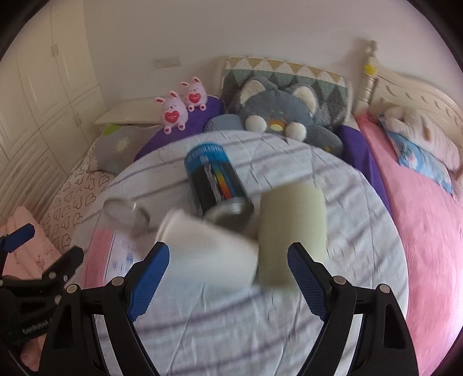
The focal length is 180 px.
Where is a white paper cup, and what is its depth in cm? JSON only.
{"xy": [208, 253], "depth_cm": 14.7}
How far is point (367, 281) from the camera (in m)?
0.162
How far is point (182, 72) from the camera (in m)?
1.003
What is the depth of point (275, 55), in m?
0.749
